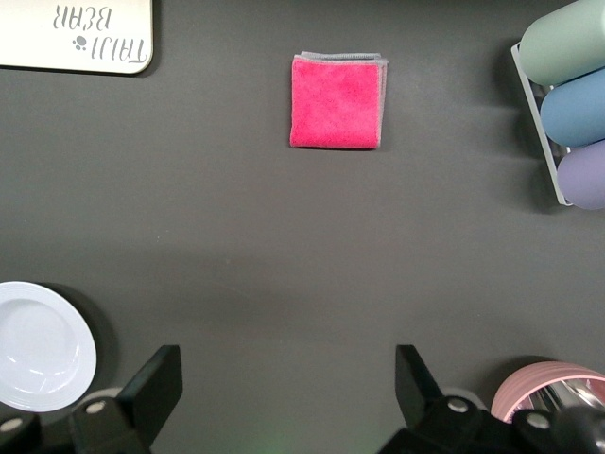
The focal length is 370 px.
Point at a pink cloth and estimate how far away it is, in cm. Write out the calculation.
Location: (337, 89)
Endpoints: (337, 148), (340, 54)
Size in pixels = √((340 − 337)² + (148 − 54)²) = 94 px
Real size ≈ 12.1 cm
Distance = focal length × real size / size in pixels = 370 × 12.1 / 94 = 47.6 cm
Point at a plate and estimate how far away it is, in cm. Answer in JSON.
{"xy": [47, 342], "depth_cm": 58.6}
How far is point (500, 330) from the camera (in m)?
0.538
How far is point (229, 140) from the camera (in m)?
0.515
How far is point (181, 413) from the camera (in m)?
0.605
